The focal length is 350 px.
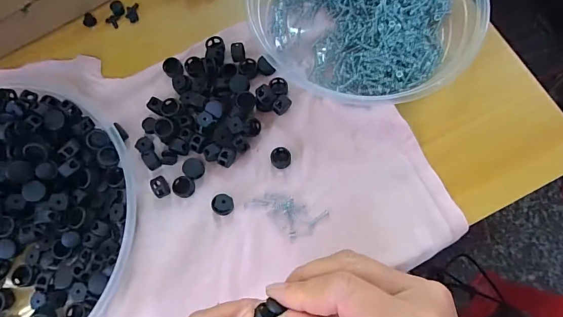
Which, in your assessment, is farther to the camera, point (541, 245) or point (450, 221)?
point (541, 245)

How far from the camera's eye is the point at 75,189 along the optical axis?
0.931ft

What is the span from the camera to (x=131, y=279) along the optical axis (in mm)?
280

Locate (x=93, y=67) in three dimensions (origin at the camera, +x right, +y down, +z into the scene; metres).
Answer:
(-0.175, -0.085, 0.326)

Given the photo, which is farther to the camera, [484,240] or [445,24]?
[484,240]

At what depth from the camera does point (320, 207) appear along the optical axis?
0.952 feet

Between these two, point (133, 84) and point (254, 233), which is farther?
point (133, 84)

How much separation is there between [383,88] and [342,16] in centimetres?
8.2

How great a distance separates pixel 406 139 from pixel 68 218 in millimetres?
283

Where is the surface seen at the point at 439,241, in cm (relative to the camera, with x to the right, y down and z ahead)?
(12.6, 6.6, 27.9)

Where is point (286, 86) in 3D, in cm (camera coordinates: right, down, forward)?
(0.4, -6.5, 31.7)

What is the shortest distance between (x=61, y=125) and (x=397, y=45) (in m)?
0.290

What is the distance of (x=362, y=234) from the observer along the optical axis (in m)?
0.284

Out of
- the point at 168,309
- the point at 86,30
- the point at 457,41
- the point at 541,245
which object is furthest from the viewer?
the point at 541,245

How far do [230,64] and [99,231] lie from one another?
178 mm

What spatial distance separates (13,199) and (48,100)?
0.086m

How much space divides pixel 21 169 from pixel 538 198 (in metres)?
0.971

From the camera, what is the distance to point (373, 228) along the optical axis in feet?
0.932

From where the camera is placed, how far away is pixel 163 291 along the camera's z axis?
0.277 metres

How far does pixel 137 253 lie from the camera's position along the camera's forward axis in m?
0.286

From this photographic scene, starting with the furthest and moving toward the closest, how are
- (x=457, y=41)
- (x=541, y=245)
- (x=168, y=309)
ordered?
(x=541, y=245) → (x=457, y=41) → (x=168, y=309)

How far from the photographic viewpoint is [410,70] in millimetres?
303

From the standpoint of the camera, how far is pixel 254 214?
0.947 ft
